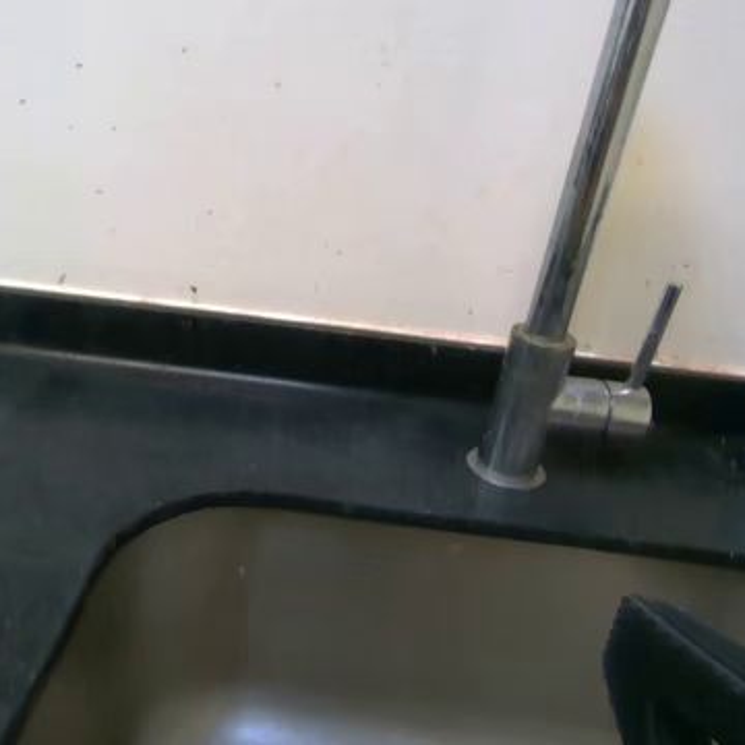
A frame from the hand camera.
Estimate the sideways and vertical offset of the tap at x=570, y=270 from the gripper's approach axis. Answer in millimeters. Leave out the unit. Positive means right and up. [153, -46]
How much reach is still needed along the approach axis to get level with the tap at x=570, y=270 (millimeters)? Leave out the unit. 286
